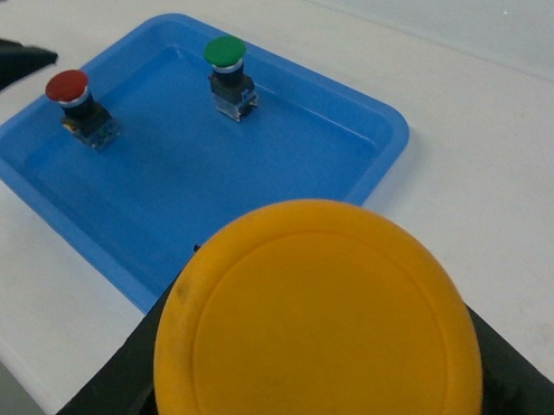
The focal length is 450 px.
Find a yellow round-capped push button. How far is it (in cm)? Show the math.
Pixel: (311, 317)
Opposite edges: (162, 313), (467, 313)
Span in pixels = 467 − 162 = 305 px
Actual span ≈ 4.3 cm
Distance = focal length × actual span / span in pixels = 450 × 4.3 / 305 = 6.3 cm
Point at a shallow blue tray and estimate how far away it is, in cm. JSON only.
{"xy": [184, 169], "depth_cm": 40.8}
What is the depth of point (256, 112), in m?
0.440
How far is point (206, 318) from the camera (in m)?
0.062
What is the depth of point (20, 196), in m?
0.375
